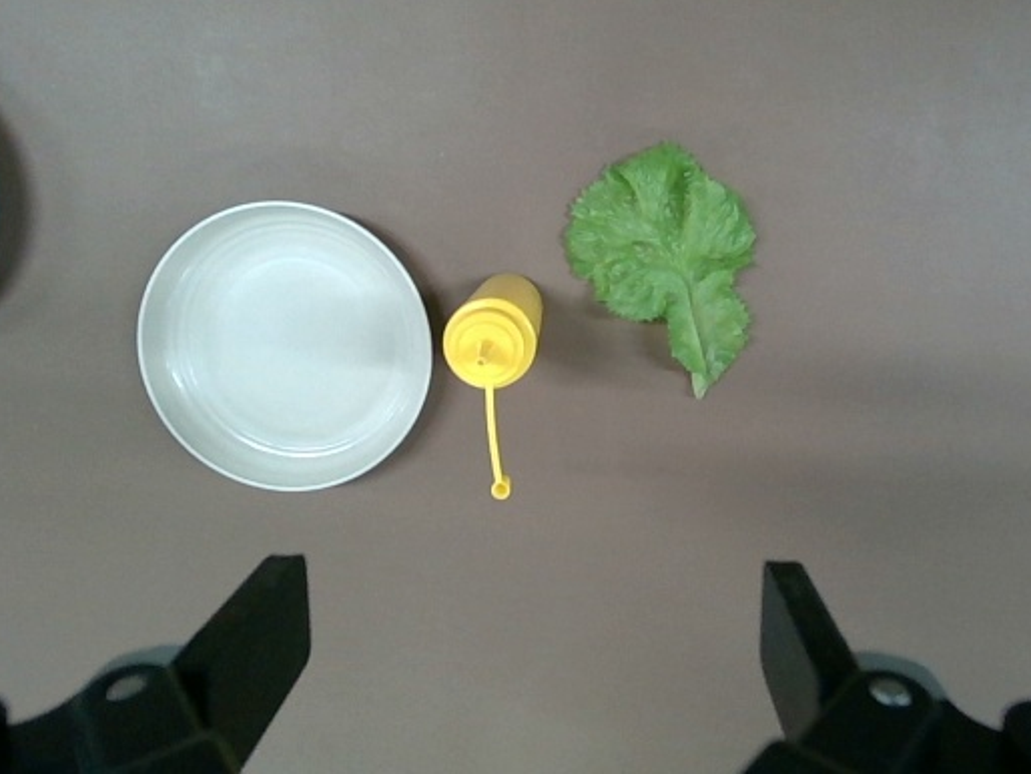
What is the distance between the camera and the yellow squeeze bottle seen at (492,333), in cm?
Depth: 38.6 cm.
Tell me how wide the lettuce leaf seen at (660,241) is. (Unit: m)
My estimate is 0.141 m.
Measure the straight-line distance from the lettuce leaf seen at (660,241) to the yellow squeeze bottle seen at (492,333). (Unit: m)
I'd say 0.170 m.
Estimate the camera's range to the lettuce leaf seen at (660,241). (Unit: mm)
I'd say 516 mm.
